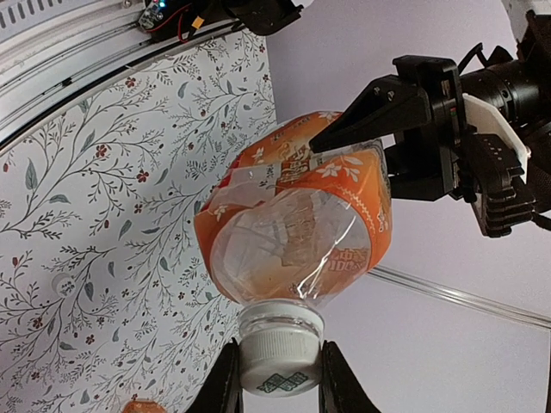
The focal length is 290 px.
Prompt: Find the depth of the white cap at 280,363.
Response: It's roughly 7.6 centimetres from the lens.

